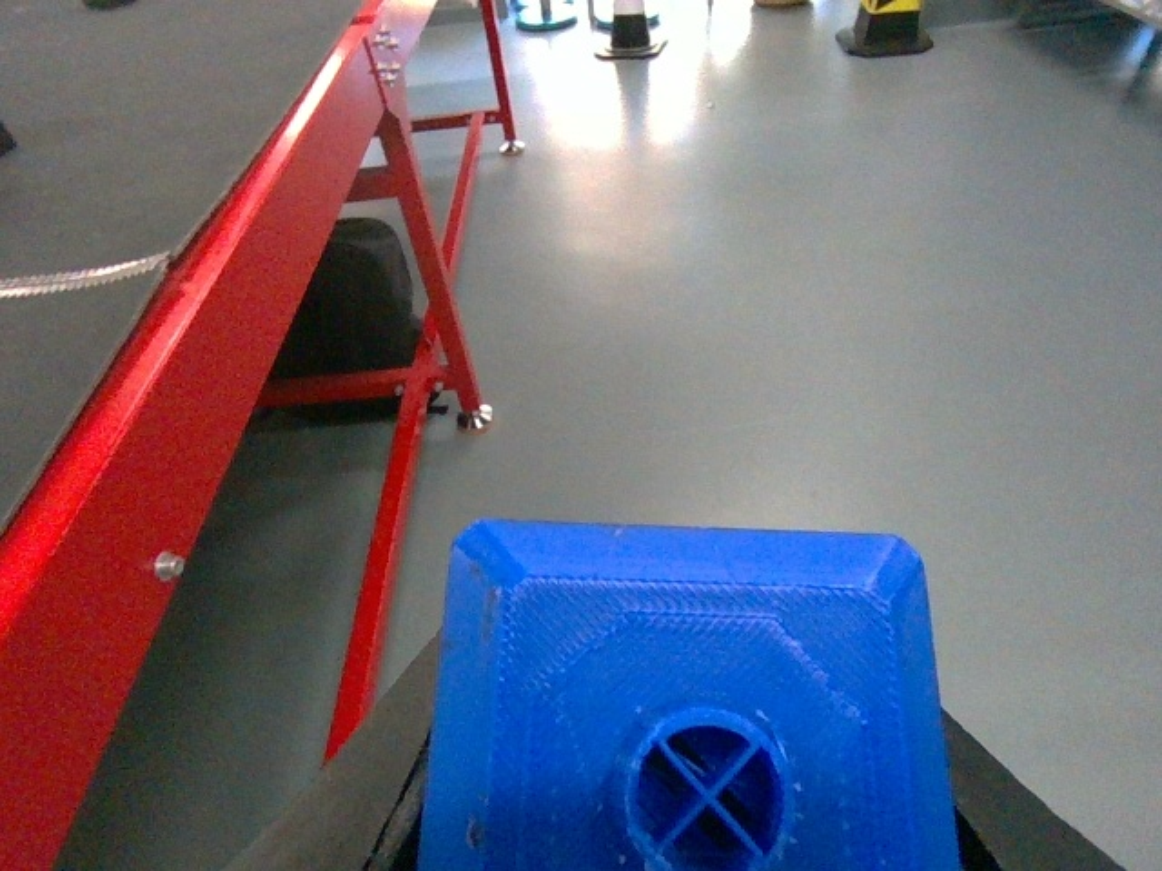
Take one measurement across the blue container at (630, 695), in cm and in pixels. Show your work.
Real size ≈ 4.6 cm
Edge pixels: (438, 695), (937, 695)
Size in the image = 937 − 438 = 499 px
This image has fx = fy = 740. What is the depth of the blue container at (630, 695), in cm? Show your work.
Depth = focal length × real size ÷ size in the image = 740 × 4.6 ÷ 499 = 6.8 cm
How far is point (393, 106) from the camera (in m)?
1.091
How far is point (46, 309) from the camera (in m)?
0.537
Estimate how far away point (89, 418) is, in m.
0.453
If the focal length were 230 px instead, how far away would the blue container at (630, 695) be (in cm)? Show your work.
Depth = focal length × real size ÷ size in the image = 230 × 4.6 ÷ 499 = 2.1 cm
